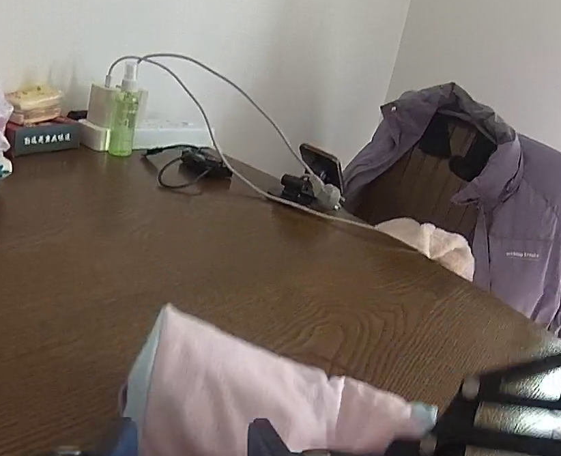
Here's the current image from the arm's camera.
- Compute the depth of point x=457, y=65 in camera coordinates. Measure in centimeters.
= 125.7
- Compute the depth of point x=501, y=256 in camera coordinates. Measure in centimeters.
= 85.3
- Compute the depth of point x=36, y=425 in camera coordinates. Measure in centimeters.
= 21.0
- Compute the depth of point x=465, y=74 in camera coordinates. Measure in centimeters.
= 125.1
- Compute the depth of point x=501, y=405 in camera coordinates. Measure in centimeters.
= 16.2
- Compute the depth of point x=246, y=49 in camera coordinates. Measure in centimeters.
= 94.1
